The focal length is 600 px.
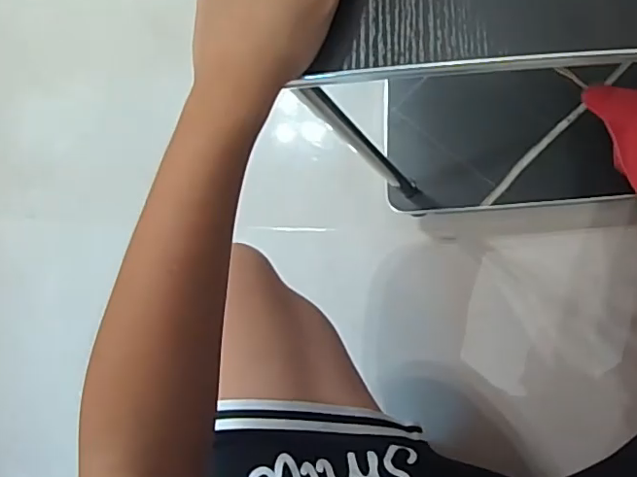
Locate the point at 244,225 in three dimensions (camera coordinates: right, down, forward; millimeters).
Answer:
(-117, -18, 930)

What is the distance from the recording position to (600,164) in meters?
0.658

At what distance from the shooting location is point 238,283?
52.6 cm

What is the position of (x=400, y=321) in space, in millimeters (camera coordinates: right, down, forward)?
(108, 113, 808)

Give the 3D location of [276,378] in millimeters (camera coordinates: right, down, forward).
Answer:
(-41, 116, 497)

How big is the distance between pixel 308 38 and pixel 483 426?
61.6 centimetres

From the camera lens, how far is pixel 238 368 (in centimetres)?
48.8

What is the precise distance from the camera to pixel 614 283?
2.366 feet

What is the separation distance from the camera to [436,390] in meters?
0.791

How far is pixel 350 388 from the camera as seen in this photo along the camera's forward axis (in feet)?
1.811

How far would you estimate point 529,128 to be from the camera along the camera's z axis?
70.7 centimetres

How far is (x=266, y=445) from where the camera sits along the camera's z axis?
0.478m

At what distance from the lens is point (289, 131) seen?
93.2cm
